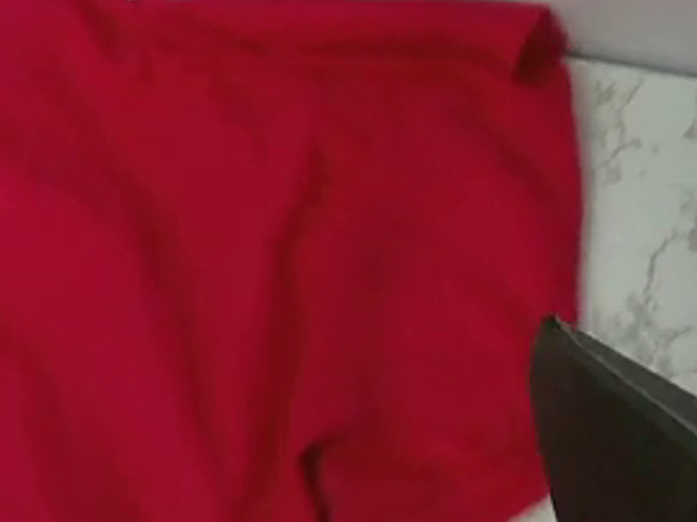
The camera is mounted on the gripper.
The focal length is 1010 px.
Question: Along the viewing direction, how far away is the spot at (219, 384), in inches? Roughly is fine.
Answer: 16 in

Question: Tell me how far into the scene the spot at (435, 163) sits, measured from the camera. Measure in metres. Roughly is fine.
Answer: 0.39 m

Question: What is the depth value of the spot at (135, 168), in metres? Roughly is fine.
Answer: 0.43 m

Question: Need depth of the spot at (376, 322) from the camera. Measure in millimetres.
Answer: 383 mm

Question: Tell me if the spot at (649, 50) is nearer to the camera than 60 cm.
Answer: Yes

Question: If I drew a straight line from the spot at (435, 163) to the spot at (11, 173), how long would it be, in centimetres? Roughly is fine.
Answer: 19 cm

